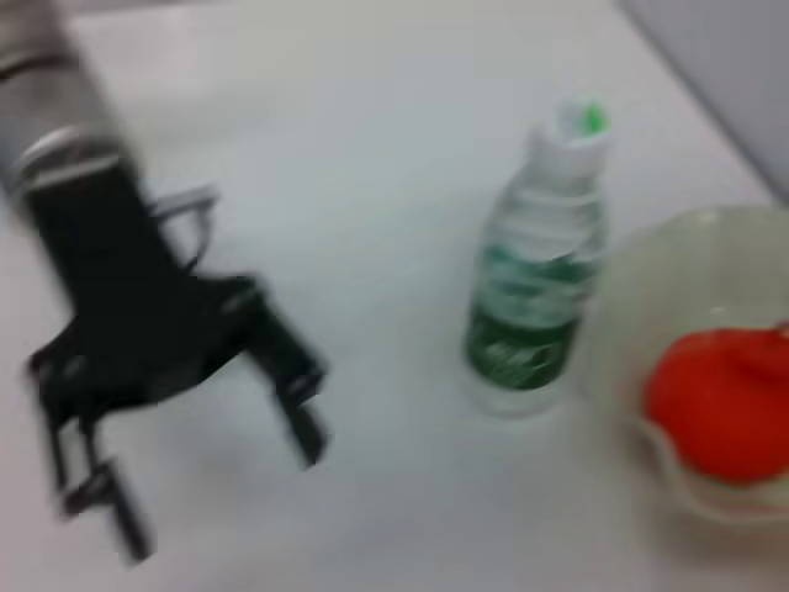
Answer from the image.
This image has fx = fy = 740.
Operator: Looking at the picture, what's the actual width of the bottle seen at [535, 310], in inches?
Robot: about 2.2 inches
